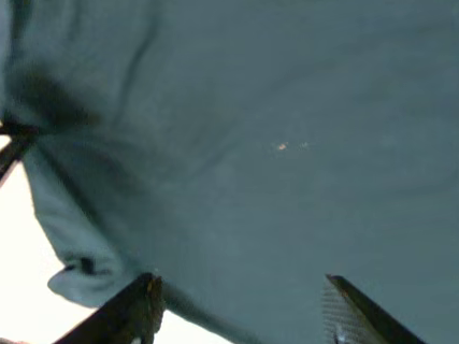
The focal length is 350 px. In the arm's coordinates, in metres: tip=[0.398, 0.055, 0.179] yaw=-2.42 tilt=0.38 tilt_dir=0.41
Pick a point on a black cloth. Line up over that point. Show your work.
Black cloth: at (315, 122)
Where the gripper would land: (332, 134)
Offset right in the image ~ -0.015 m
Offset up in the image ~ 0.009 m
Image right, in the arm's axes = (cos(yaw), sin(yaw)) = (cos(-2.42), sin(-2.42)) = (-0.751, -0.661)
Image up, in the arm's axes = (-sin(yaw), cos(yaw)) = (0.661, -0.751)
Move = offset right * image right + offset up * image up = -0.015 * (-0.751, -0.661) + 0.009 * (0.661, -0.751) = (0.017, 0.003) m
Target = tip + move = (0.398, 0.055) + (0.017, 0.003) = (0.415, 0.058) m
Distance to move = sqrt(0.017**2 + 0.003**2) = 0.017 m
Lined up before the move (within 0.02 m)? 0.017 < 0.02, so yes
